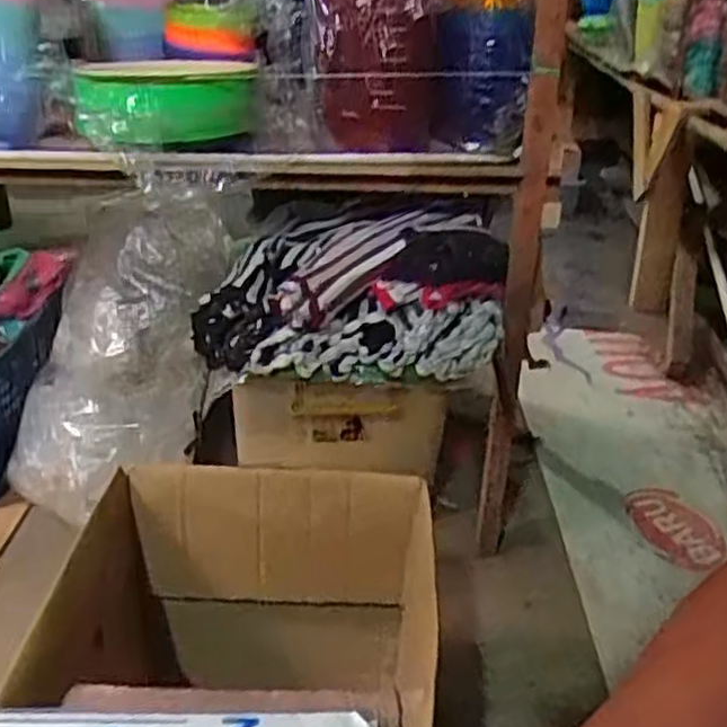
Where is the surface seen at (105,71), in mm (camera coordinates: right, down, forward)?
(-325, -367, 997)

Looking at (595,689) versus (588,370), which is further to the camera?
(588,370)

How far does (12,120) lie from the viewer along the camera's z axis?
103.3cm

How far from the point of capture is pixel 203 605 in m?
0.975

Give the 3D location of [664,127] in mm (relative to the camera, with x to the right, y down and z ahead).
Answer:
(742, -581, 1957)

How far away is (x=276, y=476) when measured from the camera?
0.927 m

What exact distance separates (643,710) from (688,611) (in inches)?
2.16

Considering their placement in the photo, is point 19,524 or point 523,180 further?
point 19,524

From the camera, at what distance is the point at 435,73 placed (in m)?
1.029

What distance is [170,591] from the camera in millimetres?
963

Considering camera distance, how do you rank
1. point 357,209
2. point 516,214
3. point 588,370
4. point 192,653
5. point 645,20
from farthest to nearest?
1. point 645,20
2. point 588,370
3. point 357,209
4. point 516,214
5. point 192,653

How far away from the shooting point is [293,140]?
1.116 m

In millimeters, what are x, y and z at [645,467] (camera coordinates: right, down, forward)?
(566, 207, 1626)

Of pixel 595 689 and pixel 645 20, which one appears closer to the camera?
pixel 595 689

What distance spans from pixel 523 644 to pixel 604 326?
1.171 meters

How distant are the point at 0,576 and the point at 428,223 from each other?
871 mm

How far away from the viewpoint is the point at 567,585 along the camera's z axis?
4.289 feet

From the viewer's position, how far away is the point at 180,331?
4.349 ft

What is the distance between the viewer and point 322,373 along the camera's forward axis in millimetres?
1212

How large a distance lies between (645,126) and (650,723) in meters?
2.087

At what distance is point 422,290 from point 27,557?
784mm

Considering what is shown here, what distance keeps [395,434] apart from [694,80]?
3.763ft

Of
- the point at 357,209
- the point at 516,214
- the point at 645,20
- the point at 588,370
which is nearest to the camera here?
the point at 516,214
